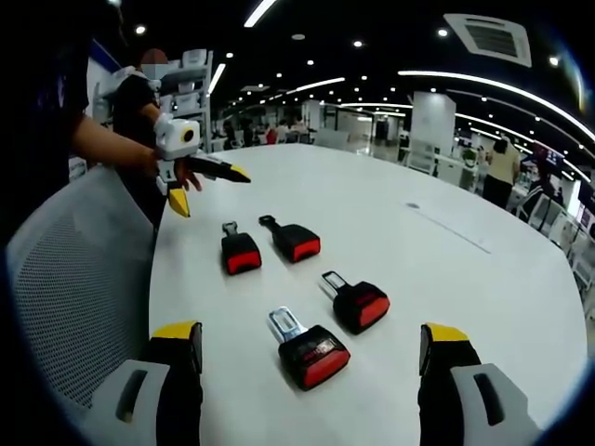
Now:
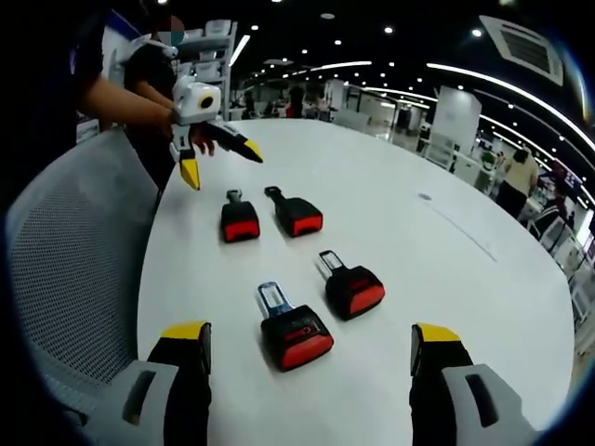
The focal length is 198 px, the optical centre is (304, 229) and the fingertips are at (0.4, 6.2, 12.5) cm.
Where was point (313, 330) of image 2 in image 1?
[329, 347]
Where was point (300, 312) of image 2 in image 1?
[314, 332]
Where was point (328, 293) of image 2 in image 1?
[336, 311]
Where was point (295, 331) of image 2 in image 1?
[312, 351]
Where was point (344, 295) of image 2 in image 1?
[352, 311]
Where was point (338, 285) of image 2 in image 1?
[345, 303]
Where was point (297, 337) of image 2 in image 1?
[315, 356]
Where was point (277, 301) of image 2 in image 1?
[289, 325]
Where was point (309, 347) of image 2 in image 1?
[327, 363]
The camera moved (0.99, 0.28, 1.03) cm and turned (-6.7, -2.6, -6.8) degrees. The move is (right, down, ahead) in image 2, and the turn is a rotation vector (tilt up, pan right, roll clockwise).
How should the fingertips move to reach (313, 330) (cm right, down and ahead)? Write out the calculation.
Same point in image 1: (329, 347)
Lens distortion: too large to triangulate
Estimated depth ≈ 14.2 cm
Right of the camera ≈ 0.7 cm
Down from the camera ≈ 8.0 cm
Offset = (right, down, depth) − fingertips = (0.7, 8.0, 14.2) − (0.4, 6.2, 12.5) = (0.3, 1.8, 1.7) cm
Between the fingers? no
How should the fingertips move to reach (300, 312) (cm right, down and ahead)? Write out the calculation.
Same point in image 1: (314, 332)
Lens distortion: small
Without the rotation = (314, 332) rotated by (6.7, 2.6, 6.8) degrees = (312, 305)
Shift in x = 312 − 300 = 12 px
Pixels from centre = 312 − 304 = 8 px
Depth = (focal length × move right − pixels from centre × move ahead) / shift = (198 × 0.99 − 8 × 1.03) / 12 = (196.02 − 8.24) / 12 = 187.78 / 12 = 15.6 cm
Right of the camera ≈ -0.3 cm
Down from the camera ≈ 7.0 cm
Offset = (right, down, depth) − fingertips = (-0.3, 7.0, 15.6) − (0.4, 6.2, 12.5) = (-0.7, 0.8, 3.1) cm
Between the fingers? no
